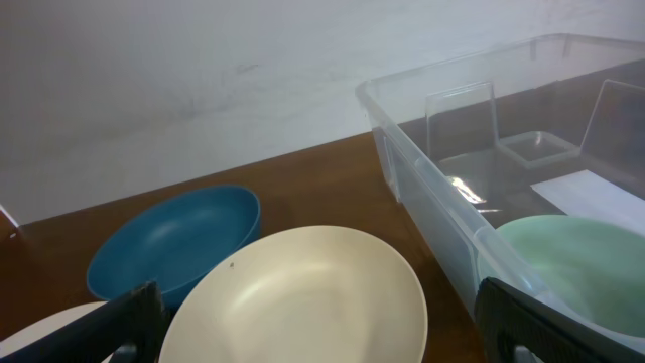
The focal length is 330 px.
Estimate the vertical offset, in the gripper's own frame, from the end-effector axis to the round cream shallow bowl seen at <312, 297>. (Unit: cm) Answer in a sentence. It's 16.5 cm down in the gripper's frame.
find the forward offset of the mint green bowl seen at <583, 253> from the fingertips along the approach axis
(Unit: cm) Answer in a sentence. I'd say 13.2 cm.
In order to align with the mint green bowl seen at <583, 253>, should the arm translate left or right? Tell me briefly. Right, I think.
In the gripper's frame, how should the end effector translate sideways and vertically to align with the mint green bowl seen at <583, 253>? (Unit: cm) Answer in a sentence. It's 20.3 cm right and 8.9 cm down.
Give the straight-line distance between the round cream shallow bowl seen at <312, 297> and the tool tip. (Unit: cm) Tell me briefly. Around 23.1 cm, I'd say.
